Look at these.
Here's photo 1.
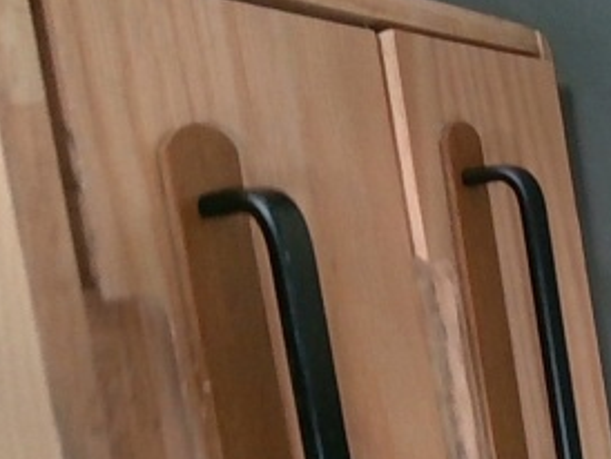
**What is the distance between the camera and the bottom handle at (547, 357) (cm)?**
36 centimeters

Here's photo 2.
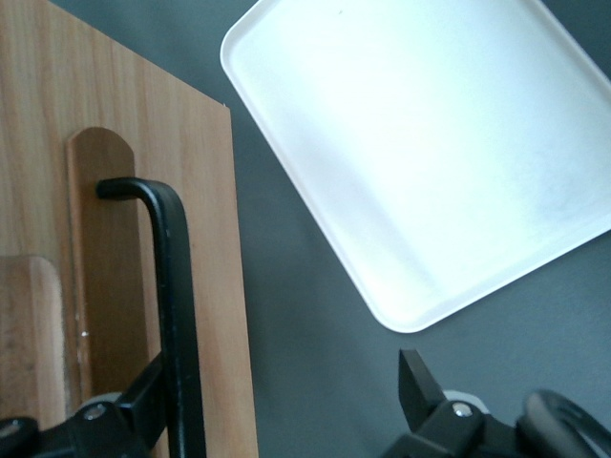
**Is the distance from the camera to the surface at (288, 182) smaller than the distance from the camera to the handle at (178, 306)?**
No

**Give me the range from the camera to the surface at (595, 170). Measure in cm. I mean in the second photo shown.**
31 centimeters

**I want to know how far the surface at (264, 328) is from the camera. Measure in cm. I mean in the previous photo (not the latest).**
27 centimeters

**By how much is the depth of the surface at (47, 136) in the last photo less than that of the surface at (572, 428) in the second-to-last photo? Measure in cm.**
22 centimeters

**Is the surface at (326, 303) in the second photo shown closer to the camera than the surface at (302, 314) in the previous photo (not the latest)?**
No

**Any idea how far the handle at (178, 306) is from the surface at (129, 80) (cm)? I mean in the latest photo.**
13 centimeters

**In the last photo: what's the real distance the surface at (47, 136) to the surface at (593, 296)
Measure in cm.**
40 centimeters

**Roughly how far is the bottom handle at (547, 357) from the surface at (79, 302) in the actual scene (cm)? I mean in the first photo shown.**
21 centimeters

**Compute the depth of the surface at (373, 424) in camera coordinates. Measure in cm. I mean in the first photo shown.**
31 centimeters

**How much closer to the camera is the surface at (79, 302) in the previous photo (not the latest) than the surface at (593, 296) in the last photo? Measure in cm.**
9 centimeters

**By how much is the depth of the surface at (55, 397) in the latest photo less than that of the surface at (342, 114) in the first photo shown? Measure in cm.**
19 centimeters

